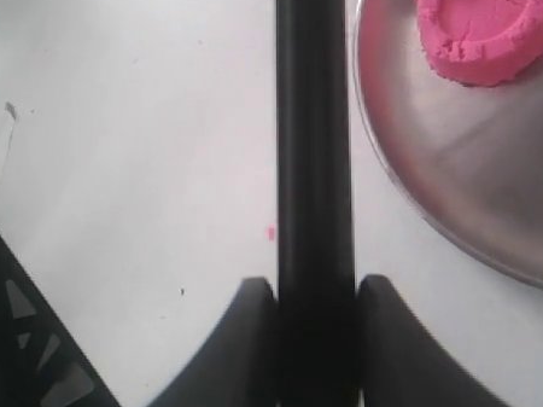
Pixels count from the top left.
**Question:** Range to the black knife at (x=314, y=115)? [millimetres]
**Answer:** 116

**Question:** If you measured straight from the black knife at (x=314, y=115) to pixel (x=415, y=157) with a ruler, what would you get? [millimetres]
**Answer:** 190

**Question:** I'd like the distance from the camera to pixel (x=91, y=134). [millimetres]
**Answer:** 439

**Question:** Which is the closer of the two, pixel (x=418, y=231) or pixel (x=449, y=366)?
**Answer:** pixel (x=449, y=366)

